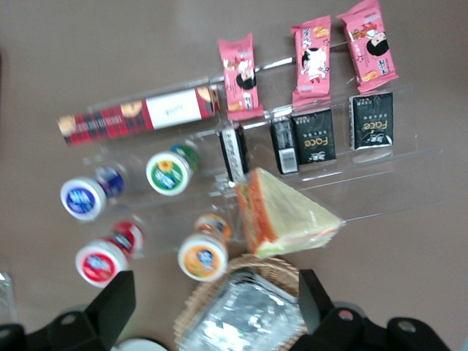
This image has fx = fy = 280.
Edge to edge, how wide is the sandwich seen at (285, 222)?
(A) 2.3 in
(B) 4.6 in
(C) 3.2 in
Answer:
(B)
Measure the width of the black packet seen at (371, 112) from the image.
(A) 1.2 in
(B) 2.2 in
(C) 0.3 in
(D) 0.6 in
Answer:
(B)
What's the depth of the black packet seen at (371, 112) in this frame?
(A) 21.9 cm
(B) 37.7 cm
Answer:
(B)
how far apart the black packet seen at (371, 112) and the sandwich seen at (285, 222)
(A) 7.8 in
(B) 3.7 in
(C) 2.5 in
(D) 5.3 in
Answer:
(A)
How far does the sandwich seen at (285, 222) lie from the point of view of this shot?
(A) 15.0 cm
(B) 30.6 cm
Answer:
(B)
